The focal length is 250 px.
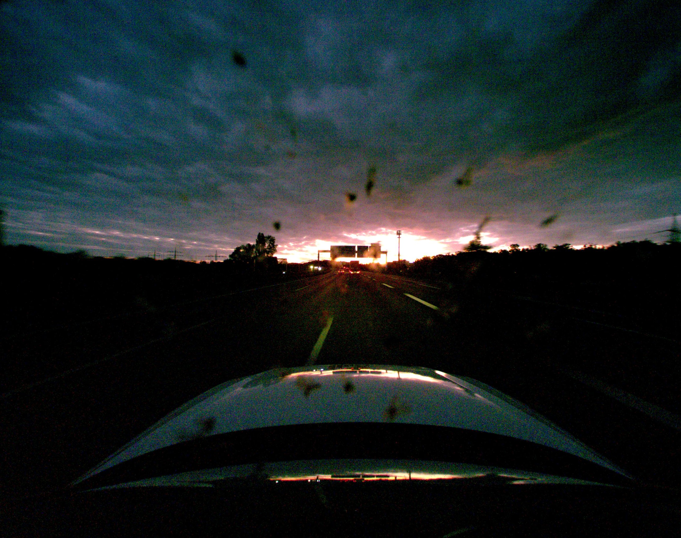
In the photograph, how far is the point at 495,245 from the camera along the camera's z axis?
34.8 meters

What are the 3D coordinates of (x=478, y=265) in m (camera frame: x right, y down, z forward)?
(18.00, -0.21, 34.39)

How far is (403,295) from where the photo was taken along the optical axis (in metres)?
14.7

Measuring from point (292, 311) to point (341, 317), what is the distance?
2.53m

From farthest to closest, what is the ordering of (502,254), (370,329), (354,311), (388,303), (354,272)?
1. (354,272)
2. (502,254)
3. (388,303)
4. (354,311)
5. (370,329)

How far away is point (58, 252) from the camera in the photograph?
35041 millimetres

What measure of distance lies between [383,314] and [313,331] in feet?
10.1

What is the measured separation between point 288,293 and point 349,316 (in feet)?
31.4

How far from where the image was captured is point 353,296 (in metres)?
14.4

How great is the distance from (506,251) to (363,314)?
33.6 m

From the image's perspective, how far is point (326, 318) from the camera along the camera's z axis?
792cm

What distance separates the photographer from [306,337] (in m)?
5.79

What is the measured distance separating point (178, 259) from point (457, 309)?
6271 centimetres

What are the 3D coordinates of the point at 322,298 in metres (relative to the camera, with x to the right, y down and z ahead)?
(-1.20, 1.64, 13.57)

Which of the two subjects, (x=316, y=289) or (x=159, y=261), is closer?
(x=316, y=289)

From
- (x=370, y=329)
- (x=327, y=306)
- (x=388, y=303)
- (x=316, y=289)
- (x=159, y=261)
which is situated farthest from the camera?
(x=159, y=261)

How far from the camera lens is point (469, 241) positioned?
35.1 meters

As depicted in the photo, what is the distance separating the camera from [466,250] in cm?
3548

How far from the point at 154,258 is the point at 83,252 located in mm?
11684

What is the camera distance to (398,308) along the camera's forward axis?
384 inches

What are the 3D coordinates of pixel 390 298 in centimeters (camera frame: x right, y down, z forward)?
(235, 160, 1340)

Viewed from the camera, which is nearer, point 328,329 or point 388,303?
point 328,329

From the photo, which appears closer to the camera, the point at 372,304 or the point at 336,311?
the point at 336,311
